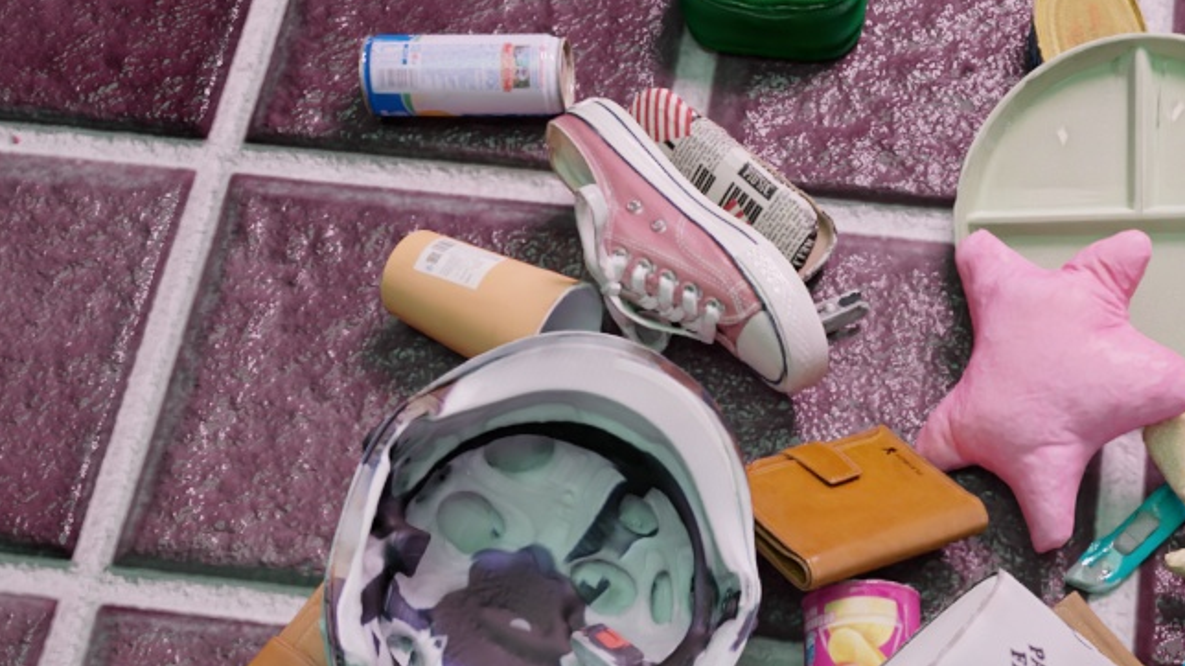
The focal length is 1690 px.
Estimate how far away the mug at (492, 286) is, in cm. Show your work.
Edges: (387, 259), (598, 330)
Physical size: about 13.9 cm
Size in pixels = sqrt((598 - 387)^2 + (330 - 259)^2) = 223 px
Depth = focal length * physical size / size in pixels = 1690 * 13.9 / 223 = 105.3 cm
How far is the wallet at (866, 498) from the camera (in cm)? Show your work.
Edges: (758, 550), (958, 484)
Physical size: about 12.3 cm
Size in pixels = sqrt((958 - 758)^2 + (550 - 484)^2) = 211 px
Depth = focal length * physical size / size in pixels = 1690 * 12.3 / 211 = 98.5 cm
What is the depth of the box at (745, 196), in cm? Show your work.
Edges: (635, 94), (829, 258)
Physical size: about 16.2 cm
Size in pixels = sqrt((829 - 635)^2 + (258 - 94)^2) = 254 px
Depth = focal length * physical size / size in pixels = 1690 * 16.2 / 254 = 107.8 cm
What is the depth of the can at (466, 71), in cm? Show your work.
Edges: (359, 75), (575, 75)
Physical size: about 14.4 cm
Size in pixels = 575 - 359 = 216 px
Depth = focal length * physical size / size in pixels = 1690 * 14.4 / 216 = 112.7 cm
